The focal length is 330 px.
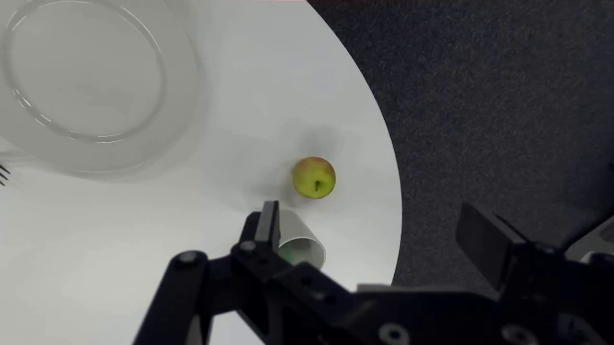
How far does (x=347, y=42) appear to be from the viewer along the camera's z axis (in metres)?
1.227

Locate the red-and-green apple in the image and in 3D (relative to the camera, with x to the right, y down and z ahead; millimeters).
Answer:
[314, 178], at (19, 10, 502)

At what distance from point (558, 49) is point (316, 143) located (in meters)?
1.534

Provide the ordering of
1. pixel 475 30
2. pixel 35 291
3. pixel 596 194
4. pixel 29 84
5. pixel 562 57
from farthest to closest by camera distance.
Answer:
pixel 596 194 > pixel 562 57 > pixel 475 30 > pixel 35 291 > pixel 29 84

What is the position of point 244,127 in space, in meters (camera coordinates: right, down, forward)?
(-0.087, -0.068, 0.502)

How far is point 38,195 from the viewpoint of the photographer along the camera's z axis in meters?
0.459

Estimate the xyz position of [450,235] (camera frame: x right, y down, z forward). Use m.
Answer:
(0.783, 0.338, 1.731)

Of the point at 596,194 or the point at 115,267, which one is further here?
the point at 596,194

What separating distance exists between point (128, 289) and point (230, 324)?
0.205 meters

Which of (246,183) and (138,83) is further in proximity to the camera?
(246,183)

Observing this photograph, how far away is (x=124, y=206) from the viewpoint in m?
0.499

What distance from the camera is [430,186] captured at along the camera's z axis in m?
1.574

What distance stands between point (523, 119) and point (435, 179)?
50.5cm

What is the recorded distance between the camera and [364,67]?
4.196 ft

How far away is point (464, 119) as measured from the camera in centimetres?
147.8

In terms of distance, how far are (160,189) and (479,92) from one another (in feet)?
4.677

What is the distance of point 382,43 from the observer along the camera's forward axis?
1.262 m

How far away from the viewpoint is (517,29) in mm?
1381
